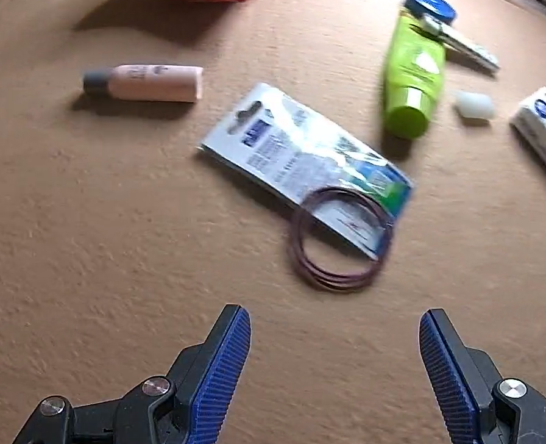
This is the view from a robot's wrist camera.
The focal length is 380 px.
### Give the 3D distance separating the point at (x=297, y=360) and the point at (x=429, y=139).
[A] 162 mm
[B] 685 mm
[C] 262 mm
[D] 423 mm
[A] 162 mm

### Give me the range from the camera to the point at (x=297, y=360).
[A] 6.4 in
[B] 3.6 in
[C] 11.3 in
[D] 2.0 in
[A] 6.4 in

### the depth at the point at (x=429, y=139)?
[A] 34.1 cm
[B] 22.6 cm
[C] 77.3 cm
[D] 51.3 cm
[B] 22.6 cm

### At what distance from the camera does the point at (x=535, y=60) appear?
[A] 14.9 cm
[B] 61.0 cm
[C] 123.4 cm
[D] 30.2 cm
[D] 30.2 cm

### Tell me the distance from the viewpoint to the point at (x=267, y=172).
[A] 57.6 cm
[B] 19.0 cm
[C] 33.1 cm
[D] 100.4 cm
[B] 19.0 cm

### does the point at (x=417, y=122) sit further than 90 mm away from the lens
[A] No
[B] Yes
[B] Yes

